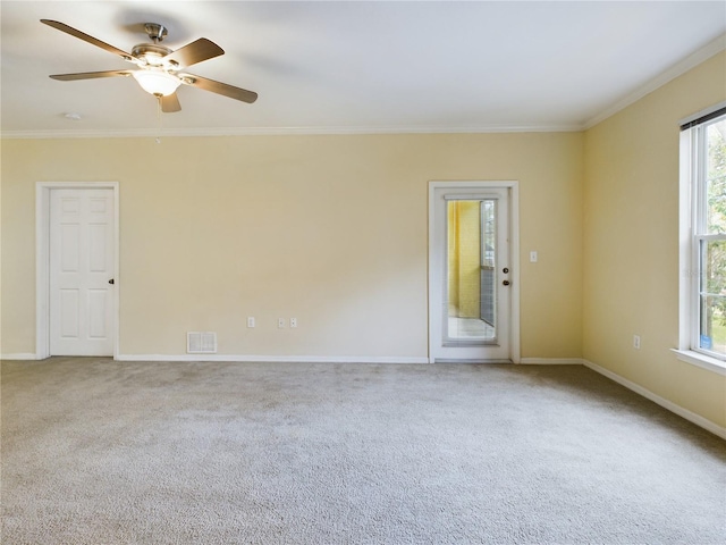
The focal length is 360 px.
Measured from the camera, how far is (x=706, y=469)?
1971 millimetres

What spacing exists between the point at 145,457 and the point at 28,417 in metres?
1.29

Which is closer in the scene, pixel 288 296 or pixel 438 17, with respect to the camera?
pixel 438 17

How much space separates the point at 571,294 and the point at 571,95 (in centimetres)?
204

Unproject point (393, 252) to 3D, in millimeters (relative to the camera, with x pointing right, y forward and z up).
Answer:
(338, 4039, 223)

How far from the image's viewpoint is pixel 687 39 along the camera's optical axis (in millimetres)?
2322

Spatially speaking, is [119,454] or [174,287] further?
[174,287]

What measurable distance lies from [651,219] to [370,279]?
102 inches

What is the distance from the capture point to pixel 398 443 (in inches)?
89.3

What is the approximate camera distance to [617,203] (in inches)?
134

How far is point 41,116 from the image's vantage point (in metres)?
3.64

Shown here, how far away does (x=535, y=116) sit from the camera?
3684 mm

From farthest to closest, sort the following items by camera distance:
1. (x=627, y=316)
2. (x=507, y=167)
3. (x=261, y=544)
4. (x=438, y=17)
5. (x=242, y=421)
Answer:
1. (x=507, y=167)
2. (x=627, y=316)
3. (x=242, y=421)
4. (x=438, y=17)
5. (x=261, y=544)

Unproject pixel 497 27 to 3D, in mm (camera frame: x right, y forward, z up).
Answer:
(823, 2197, 1496)

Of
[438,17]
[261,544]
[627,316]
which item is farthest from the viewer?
[627,316]

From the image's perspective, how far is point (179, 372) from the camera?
3.68 m

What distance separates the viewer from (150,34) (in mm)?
2197

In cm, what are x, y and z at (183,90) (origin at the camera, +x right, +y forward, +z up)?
(-155, 310, 157)

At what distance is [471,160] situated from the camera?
13.1 feet

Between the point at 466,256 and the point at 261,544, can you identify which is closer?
the point at 261,544

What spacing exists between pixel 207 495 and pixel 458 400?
1980 millimetres

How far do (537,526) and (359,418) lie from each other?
1.33 m

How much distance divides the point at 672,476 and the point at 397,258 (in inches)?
109
